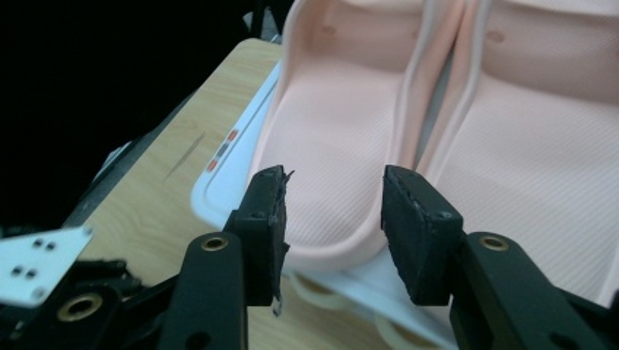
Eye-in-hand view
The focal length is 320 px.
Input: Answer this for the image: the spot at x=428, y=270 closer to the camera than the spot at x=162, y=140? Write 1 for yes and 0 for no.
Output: 1
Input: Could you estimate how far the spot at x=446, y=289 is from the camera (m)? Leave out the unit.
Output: 0.078
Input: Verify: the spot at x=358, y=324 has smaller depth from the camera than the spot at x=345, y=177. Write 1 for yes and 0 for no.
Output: 0
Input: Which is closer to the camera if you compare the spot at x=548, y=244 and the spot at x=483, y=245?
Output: spot at x=483, y=245
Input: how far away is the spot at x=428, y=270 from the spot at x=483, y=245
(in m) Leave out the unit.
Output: 0.014
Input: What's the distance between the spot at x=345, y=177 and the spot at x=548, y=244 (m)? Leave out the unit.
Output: 0.100
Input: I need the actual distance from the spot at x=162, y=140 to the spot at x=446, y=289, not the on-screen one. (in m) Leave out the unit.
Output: 0.495
